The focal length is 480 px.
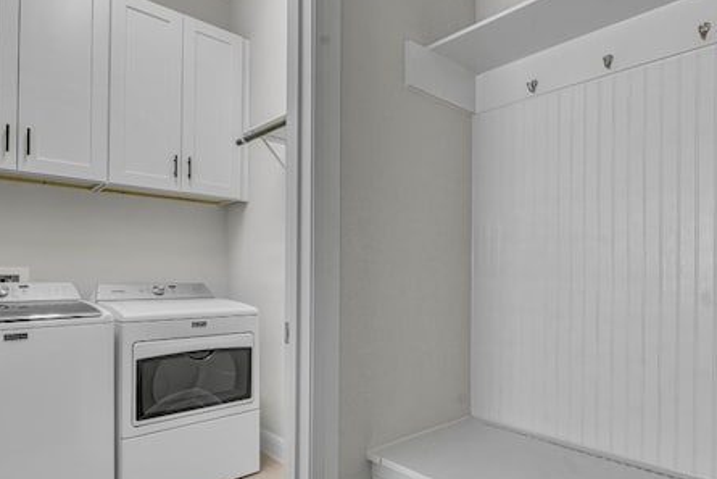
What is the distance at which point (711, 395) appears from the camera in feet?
3.83

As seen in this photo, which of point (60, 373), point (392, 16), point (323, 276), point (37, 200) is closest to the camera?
point (323, 276)

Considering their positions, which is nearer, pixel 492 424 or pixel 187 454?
pixel 492 424

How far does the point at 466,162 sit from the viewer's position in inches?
69.6

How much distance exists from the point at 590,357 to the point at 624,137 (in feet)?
2.14

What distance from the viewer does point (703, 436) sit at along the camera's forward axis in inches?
46.2

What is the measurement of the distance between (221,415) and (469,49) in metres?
2.06

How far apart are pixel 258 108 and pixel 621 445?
102 inches

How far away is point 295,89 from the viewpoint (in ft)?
4.42

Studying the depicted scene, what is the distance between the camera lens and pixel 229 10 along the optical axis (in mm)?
3457

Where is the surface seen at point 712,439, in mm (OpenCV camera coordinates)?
(905, 510, 1154)

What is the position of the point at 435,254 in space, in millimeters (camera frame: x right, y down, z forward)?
(263, 52, 1617)

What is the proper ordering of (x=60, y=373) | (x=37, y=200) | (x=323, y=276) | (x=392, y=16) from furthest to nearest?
1. (x=37, y=200)
2. (x=60, y=373)
3. (x=392, y=16)
4. (x=323, y=276)

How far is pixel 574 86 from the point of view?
4.92 feet

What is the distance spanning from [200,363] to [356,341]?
55.0 inches

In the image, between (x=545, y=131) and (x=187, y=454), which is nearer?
(x=545, y=131)

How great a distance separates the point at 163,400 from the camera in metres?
2.32

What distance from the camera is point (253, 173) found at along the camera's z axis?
3.09m

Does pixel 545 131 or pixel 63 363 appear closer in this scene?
pixel 545 131

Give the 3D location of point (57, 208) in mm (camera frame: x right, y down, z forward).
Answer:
(-1634, -157, 2747)

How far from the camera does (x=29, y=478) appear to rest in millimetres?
1950

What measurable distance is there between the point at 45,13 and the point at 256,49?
3.55 ft

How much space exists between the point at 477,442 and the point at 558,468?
0.85 feet
